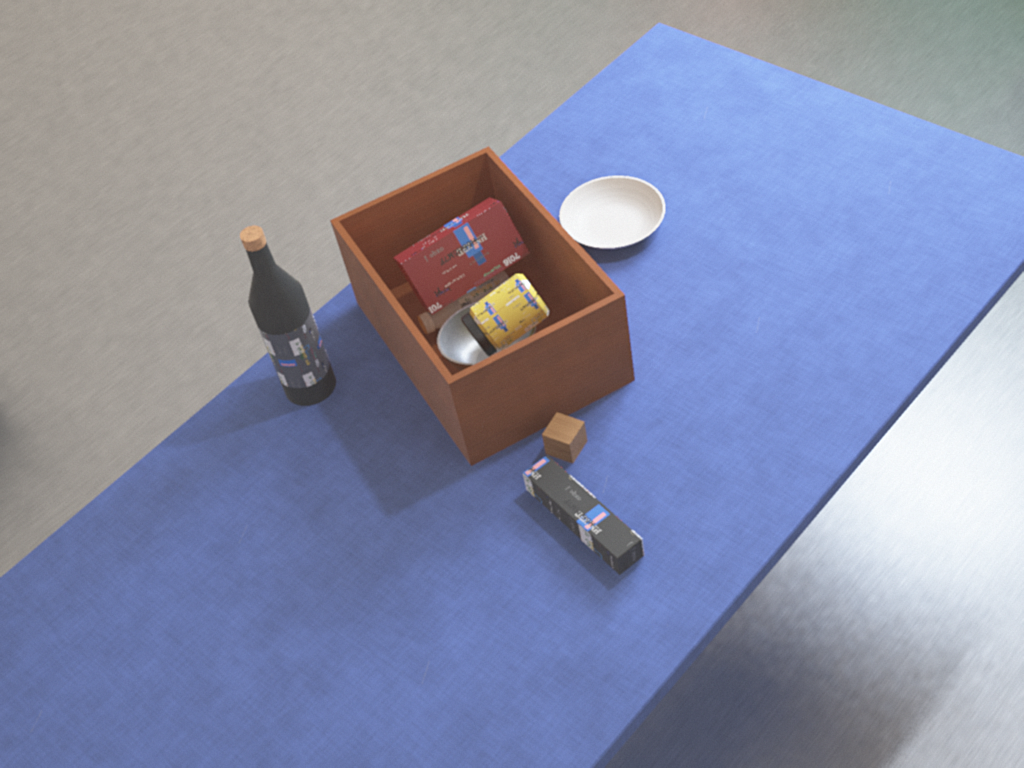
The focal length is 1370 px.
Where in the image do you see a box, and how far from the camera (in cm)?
(584, 514), 171.8 cm

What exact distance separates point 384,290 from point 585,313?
281 millimetres

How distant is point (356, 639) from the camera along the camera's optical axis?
66.59 inches

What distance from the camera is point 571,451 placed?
180.3cm

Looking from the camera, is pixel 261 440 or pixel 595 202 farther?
pixel 595 202

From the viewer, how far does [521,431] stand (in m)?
1.849

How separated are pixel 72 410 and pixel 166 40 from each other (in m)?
1.335

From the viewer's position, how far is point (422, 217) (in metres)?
2.025

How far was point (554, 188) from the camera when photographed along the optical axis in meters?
2.189

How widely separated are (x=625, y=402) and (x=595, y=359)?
8.8 centimetres

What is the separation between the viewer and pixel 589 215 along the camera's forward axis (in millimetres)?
2129

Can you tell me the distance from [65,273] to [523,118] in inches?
45.04

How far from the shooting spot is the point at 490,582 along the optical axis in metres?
1.717

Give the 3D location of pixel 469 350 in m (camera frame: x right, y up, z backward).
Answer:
(-0.060, 0.047, -1.922)

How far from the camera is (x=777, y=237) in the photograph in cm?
204.4

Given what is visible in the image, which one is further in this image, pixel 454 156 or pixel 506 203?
pixel 454 156

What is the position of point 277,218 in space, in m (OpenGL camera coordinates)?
(-0.550, 0.388, -3.214)

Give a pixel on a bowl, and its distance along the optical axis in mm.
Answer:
[612, 212], 2126 mm

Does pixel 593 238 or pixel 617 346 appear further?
pixel 593 238
